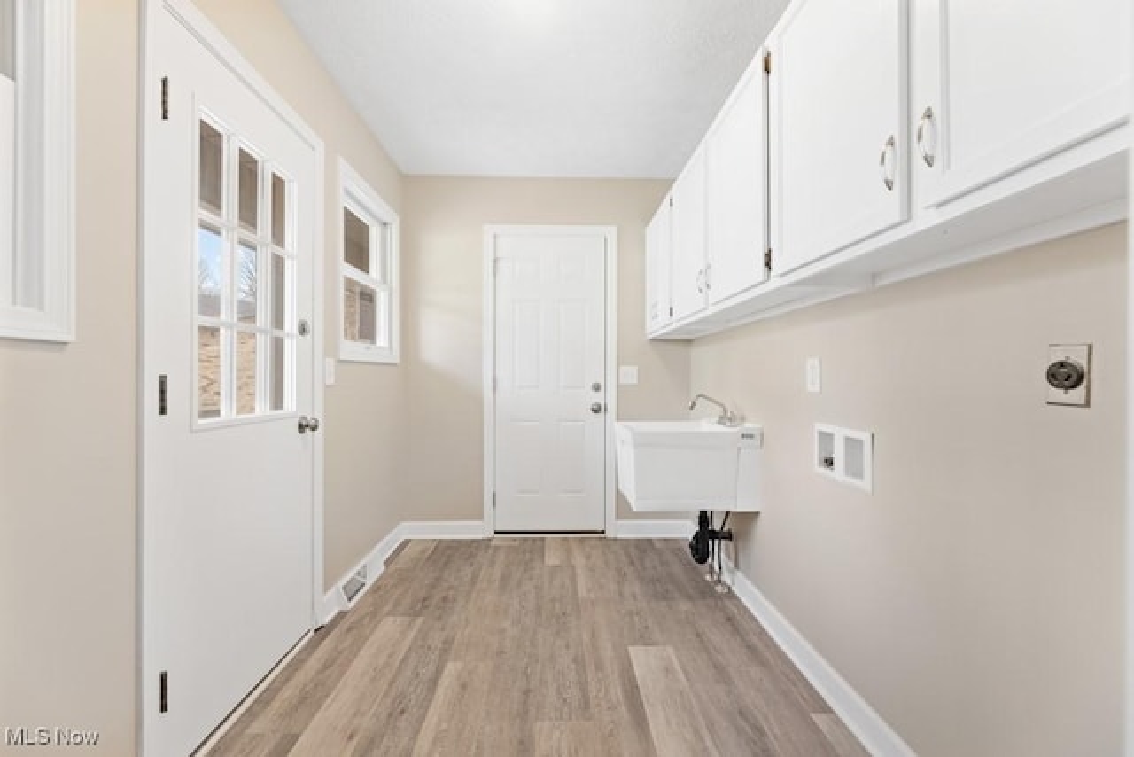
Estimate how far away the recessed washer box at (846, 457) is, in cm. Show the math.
Opposite edges: (815, 424), (870, 490)
Actual span: about 26.7 cm
Span in the image = sqrt((870 - 815)^2 + (490 - 424)^2) = 86 px
Focal length: about 550 px
Depth = focal length * actual span / span in the image = 550 * 26.7 / 86 = 170.8 cm
